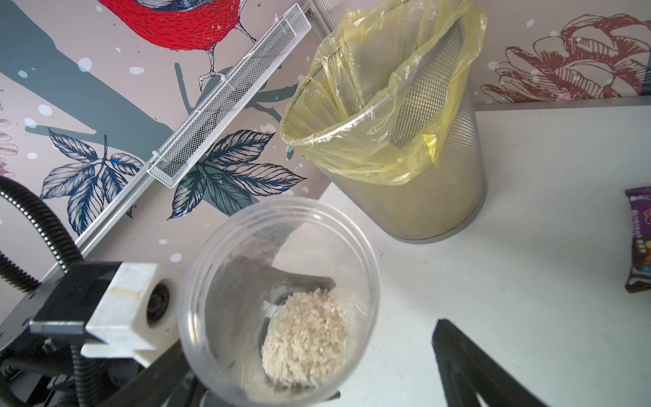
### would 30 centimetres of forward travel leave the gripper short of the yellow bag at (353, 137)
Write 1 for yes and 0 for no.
0

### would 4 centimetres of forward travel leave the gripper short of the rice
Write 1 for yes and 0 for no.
0

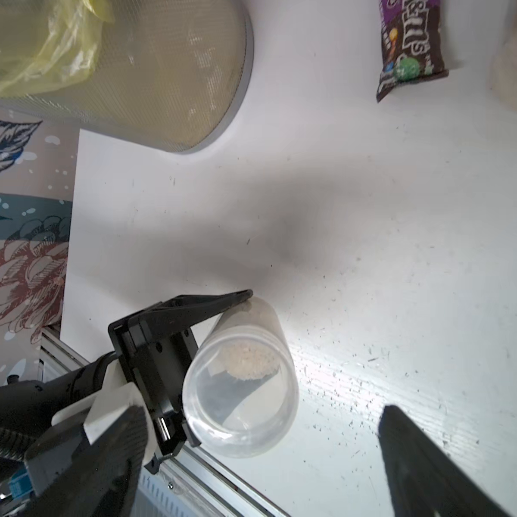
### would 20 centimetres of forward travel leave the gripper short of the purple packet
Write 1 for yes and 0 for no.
1

